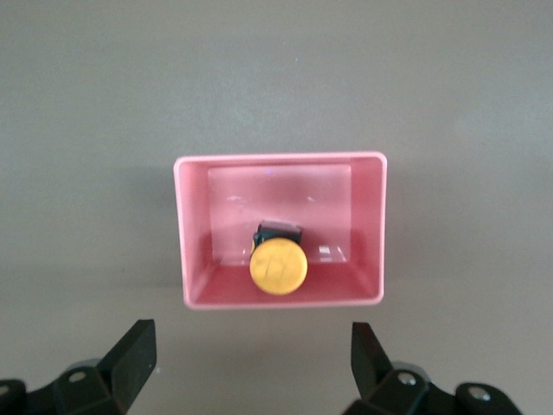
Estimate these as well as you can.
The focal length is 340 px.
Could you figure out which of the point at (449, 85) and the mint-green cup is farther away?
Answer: Not in the image
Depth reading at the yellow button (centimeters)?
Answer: 22.5
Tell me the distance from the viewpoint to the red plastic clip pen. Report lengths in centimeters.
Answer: Not in this picture
